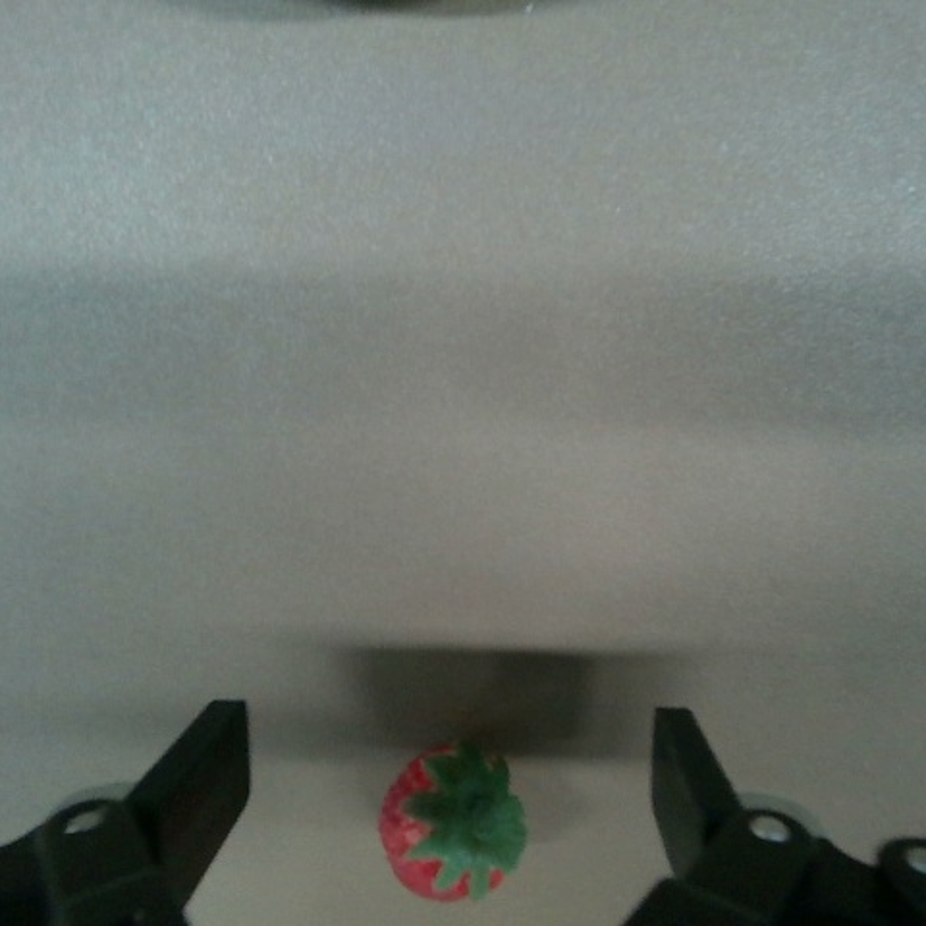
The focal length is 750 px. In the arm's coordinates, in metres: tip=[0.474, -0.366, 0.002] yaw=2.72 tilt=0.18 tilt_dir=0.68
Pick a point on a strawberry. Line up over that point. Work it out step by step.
Strawberry: at (452, 826)
Going straight down, the gripper lands at: (451, 754)
Error right in the picture ≈ 0.001 m
Error up in the picture ≈ -0.010 m
Picture right, in the arm's axes = (cos(yaw), sin(yaw)) = (cos(2.72), sin(2.72)) = (-0.912, 0.409)
Picture up, in the arm's axes = (-sin(yaw), cos(yaw)) = (-0.409, -0.912)
Move = error right · picture right + error up · picture up = 0.001 · (-0.912, 0.409) + (-0.010) · (-0.409, -0.912) = (0.003, 0.010) m
New position = tip + move = (0.474, -0.366) + (0.003, 0.010) = (0.477, -0.356) m
Length of the move = √(0.003² + 0.010²) = 0.010 m
Lined up before the move (within 0.02 m)? 0.010 < 0.02, so yes
